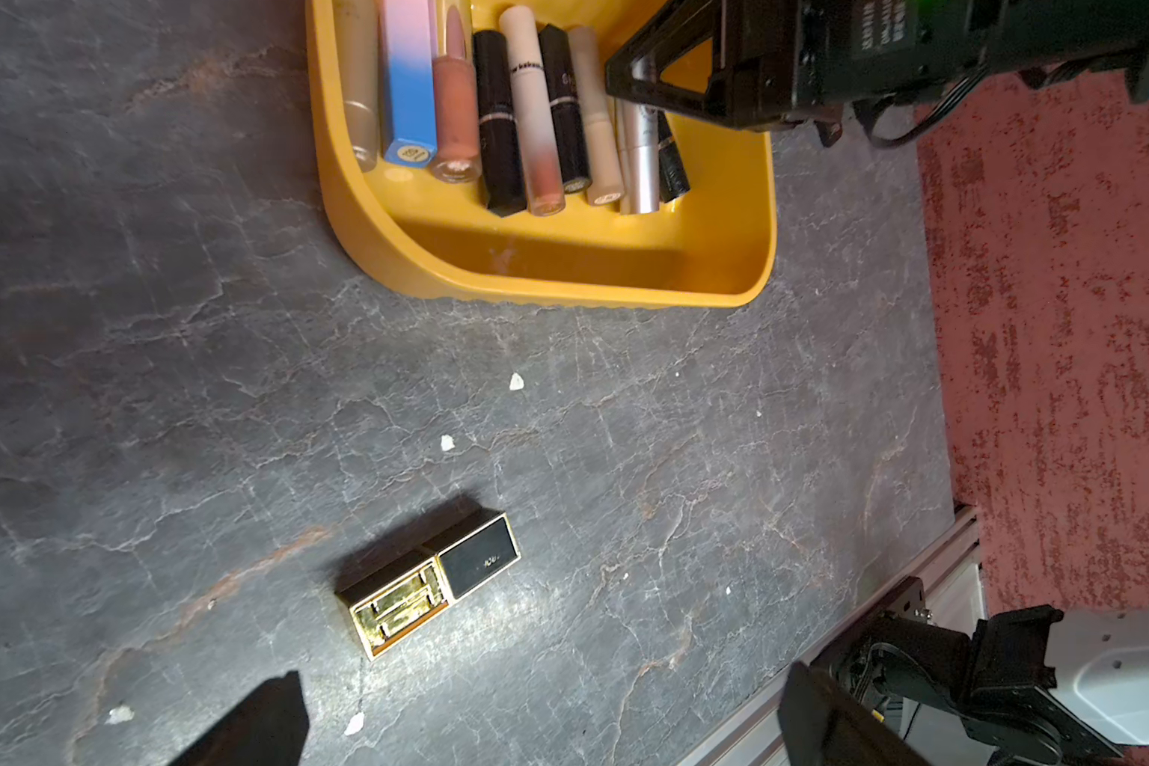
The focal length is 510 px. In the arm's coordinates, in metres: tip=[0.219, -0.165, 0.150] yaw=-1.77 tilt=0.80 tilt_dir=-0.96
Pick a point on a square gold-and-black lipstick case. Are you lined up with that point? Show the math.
Square gold-and-black lipstick case: at (402, 595)
Spot straight below the gripper: (346, 566)
Offset right in the image ≈ 0.017 m
Offset up in the image ≈ -0.009 m
Image right, in the arm's axes = (cos(yaw), sin(yaw)) = (cos(-1.77), sin(-1.77)) = (-0.198, -0.980)
Image up, in the arm's axes = (-sin(yaw), cos(yaw)) = (0.980, -0.198)
Move = offset right × image right + offset up × image up = 0.017 × (-0.198, -0.980) + (-0.009) × (0.980, -0.198) = (-0.012, -0.015) m
New position = tip + move = (0.219, -0.165) + (-0.012, -0.015) = (0.207, -0.180) m
Length of the move = √((-0.012)² + (-0.015)²) = 0.019 m
Lined up (within 0.02 m)? 0.019 < 0.02, so yes
